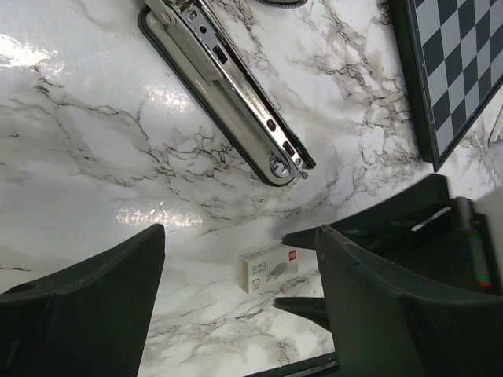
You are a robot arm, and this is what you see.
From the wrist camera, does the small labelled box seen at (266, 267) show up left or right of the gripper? Right.
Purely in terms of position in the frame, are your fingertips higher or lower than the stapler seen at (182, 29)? Lower.
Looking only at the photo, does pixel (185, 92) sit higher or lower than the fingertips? Higher.
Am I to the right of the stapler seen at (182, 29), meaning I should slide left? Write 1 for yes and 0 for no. 1
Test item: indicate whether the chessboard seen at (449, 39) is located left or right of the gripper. Right.
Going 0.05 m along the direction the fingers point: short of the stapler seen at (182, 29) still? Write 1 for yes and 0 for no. 1
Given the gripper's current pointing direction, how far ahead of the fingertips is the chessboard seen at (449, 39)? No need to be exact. 25 cm.
